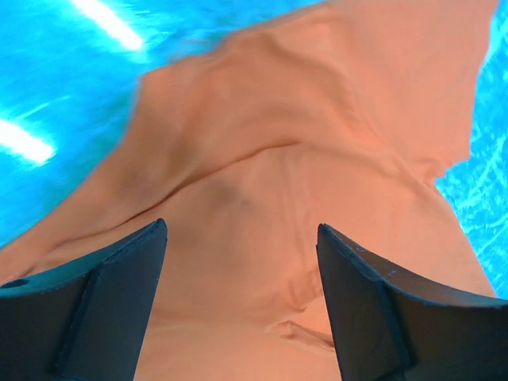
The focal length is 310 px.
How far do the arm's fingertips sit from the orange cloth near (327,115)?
14.4cm.

